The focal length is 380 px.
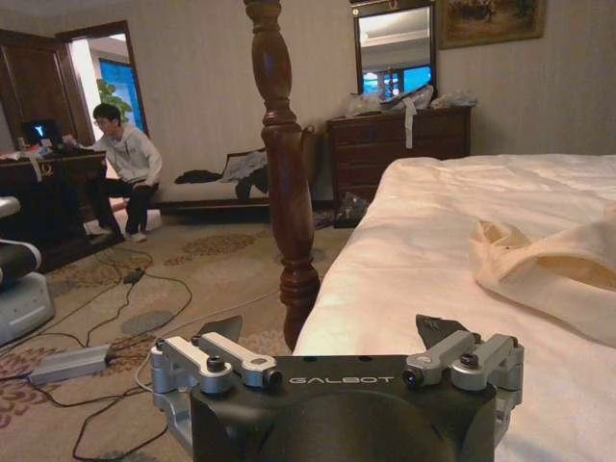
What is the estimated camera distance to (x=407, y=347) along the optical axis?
33.2cm

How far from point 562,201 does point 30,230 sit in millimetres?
3351

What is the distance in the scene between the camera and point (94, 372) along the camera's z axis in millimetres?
1455

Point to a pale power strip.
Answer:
(72, 362)

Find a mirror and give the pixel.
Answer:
(395, 53)

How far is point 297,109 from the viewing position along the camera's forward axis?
12.525 ft

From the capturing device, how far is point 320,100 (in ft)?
12.28

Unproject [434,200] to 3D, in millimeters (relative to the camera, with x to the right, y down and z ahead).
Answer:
(285, -81, 868)

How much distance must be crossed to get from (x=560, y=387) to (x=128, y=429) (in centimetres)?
123.4

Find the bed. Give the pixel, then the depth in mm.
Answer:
(433, 242), 611 mm

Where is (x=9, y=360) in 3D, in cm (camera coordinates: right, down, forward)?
(-128.3, 53.0, 159.9)

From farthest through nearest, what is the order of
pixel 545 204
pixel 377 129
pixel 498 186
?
pixel 377 129
pixel 498 186
pixel 545 204

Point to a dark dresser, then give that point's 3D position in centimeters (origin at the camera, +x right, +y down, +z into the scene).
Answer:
[399, 148], at (76.3, -74.3, 322.1)

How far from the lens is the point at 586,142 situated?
332.1 centimetres

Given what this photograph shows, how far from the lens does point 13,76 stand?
3826 millimetres

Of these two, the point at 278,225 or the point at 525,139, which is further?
the point at 525,139

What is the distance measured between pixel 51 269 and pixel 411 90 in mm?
3182

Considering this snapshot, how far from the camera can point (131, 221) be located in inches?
135.83

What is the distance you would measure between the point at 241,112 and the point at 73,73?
7.109ft

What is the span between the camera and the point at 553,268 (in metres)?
0.37

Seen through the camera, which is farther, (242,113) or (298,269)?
(242,113)

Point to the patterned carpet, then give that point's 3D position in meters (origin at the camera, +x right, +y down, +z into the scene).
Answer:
(184,290), at (-0.732, 0.315, 2.199)

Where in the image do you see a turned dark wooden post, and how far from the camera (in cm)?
[286, 184], 83.3 cm
